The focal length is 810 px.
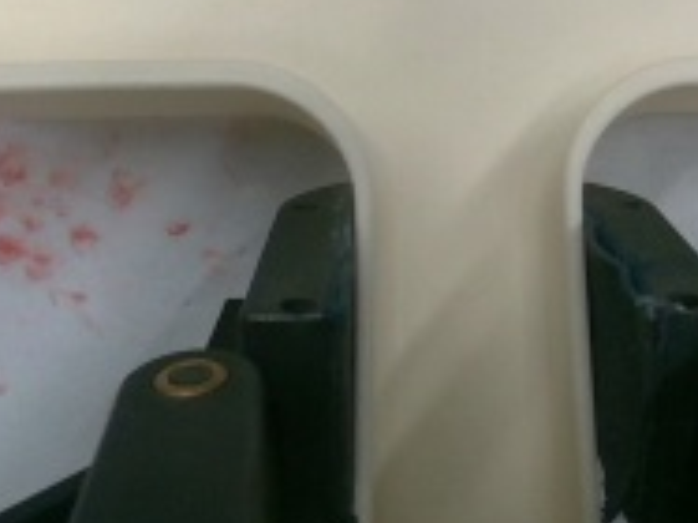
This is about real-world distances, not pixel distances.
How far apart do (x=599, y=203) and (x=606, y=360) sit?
19 mm

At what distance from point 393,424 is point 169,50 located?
0.054 m

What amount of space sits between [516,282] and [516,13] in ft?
0.112

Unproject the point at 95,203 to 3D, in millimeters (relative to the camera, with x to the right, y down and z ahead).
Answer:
(-34, -8, 112)

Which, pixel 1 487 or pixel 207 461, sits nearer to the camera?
pixel 207 461

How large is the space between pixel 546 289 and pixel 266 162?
0.127 ft

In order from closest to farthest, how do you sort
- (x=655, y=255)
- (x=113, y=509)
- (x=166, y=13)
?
(x=113, y=509)
(x=655, y=255)
(x=166, y=13)

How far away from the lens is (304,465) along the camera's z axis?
2.92 inches

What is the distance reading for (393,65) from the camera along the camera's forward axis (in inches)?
4.00

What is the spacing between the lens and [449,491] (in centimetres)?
9.1

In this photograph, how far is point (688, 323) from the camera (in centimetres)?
6.9

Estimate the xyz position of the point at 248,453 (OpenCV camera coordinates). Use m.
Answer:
(-0.007, 0.014, 0.060)

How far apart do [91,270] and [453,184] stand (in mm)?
50

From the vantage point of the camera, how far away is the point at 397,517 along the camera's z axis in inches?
3.58

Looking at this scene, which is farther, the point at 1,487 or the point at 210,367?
the point at 1,487

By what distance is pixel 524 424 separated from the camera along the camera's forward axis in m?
0.092

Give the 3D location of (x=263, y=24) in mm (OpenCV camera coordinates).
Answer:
(-10, -30, 104)

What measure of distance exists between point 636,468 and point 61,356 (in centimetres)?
7.5

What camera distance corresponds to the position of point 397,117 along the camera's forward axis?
0.330 ft

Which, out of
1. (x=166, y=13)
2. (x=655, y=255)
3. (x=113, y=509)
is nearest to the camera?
(x=113, y=509)

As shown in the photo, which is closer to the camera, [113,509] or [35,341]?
[113,509]

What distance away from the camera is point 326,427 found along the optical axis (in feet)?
0.240

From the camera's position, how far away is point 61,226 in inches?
4.42
